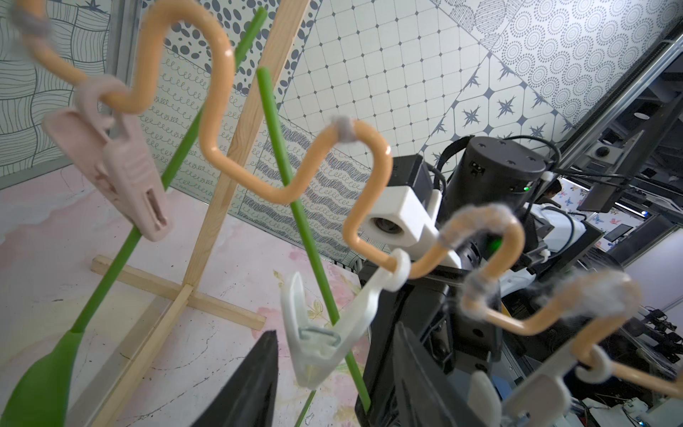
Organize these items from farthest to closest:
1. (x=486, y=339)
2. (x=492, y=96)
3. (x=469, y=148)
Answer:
(x=492, y=96) > (x=469, y=148) > (x=486, y=339)

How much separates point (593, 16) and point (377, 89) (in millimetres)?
458

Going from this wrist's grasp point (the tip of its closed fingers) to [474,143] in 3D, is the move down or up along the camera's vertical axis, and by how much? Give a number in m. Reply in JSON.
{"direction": "up", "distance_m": 0.101}

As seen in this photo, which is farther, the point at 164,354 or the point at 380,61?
the point at 380,61

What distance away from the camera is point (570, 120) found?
59.5 centimetres

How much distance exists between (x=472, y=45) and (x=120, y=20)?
727 millimetres

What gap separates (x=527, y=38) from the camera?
1.673 ft

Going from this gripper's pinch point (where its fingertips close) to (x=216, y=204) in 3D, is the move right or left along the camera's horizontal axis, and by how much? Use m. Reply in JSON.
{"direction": "left", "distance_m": 0.158}

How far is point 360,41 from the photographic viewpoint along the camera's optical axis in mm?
510

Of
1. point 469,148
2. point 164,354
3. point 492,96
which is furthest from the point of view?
point 492,96

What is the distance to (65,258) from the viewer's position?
0.35m

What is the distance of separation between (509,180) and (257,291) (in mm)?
458

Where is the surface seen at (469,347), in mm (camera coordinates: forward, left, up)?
(171, -95, -93)

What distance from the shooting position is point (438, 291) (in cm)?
16.0

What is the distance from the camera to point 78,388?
0.27 meters

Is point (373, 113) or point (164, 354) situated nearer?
point (164, 354)

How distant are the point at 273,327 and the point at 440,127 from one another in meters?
0.56

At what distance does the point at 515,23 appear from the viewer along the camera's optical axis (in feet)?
1.63

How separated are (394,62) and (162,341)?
2.029 feet

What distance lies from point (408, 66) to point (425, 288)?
51.3 centimetres

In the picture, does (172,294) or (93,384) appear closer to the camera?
(93,384)

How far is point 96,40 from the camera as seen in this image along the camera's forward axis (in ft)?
1.53

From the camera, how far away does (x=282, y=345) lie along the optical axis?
429 millimetres

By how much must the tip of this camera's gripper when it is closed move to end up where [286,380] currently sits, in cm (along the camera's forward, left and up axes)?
(29.3, 8.2, -21.2)

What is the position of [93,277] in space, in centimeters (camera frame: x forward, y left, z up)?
(35.5, 36.1, -9.7)

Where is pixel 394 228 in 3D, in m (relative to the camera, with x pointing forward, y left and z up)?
(0.146, -0.035, -0.012)

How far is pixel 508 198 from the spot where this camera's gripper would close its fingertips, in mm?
175
